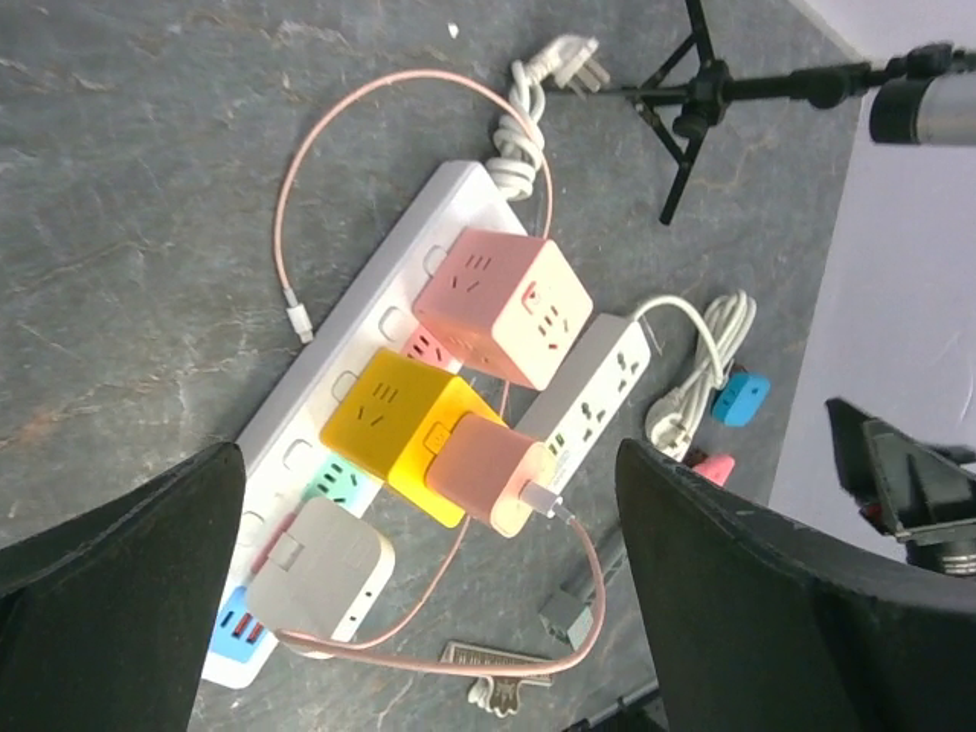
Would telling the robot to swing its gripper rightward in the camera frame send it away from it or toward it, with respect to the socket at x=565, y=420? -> toward it
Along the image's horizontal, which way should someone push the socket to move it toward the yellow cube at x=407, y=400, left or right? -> left
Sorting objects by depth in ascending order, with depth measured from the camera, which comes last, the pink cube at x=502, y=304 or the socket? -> the socket
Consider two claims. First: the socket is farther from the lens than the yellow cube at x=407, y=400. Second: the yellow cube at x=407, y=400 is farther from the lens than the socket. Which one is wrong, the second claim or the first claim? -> the second claim
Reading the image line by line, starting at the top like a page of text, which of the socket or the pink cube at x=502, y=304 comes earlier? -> the pink cube
